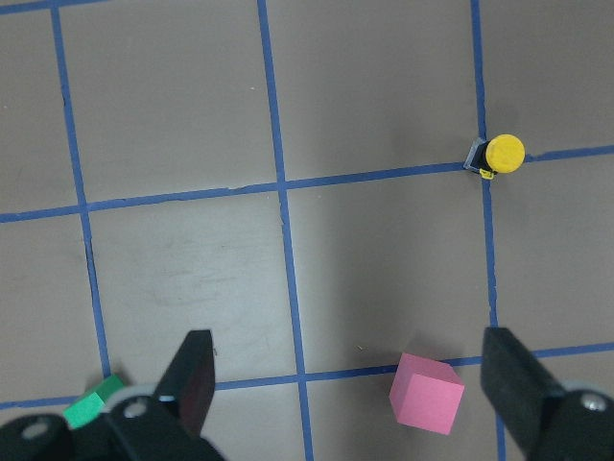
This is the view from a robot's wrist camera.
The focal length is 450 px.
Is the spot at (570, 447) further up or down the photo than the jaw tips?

Down

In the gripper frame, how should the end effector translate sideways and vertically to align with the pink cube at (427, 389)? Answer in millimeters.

104 mm to the right and 199 mm down

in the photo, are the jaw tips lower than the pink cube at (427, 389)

No

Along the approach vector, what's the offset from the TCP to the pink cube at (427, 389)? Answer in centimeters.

Approx. 29.4 cm

